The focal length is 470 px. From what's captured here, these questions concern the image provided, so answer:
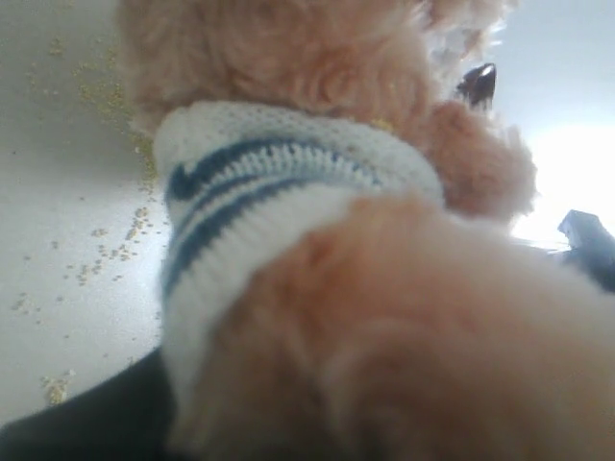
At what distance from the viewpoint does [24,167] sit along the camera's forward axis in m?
0.191

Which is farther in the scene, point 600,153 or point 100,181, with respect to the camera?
point 600,153

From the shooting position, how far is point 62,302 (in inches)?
8.49

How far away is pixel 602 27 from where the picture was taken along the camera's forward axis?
78.8 centimetres

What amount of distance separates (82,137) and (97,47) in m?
0.044

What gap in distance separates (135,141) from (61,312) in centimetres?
9.4

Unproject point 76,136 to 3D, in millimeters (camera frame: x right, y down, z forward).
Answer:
(-104, -33, 216)

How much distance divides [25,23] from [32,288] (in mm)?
107

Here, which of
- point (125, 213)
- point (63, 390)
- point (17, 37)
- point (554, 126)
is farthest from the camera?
point (554, 126)

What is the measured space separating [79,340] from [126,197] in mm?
74

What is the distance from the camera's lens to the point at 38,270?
0.661 ft

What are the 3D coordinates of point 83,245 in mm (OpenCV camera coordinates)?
(-105, 17, 225)

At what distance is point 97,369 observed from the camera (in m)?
0.241

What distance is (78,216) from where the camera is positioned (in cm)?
22.1

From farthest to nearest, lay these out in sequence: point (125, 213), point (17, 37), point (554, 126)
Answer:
point (554, 126) > point (125, 213) > point (17, 37)

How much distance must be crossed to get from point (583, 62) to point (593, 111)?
102mm

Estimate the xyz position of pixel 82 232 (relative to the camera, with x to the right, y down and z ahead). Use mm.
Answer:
(-105, 11, 224)

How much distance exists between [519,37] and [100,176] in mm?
816

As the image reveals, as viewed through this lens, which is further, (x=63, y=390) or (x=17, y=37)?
(x=63, y=390)

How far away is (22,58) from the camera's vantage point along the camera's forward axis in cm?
18.7

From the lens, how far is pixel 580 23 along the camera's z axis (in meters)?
0.796

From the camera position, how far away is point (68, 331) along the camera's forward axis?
22.0cm
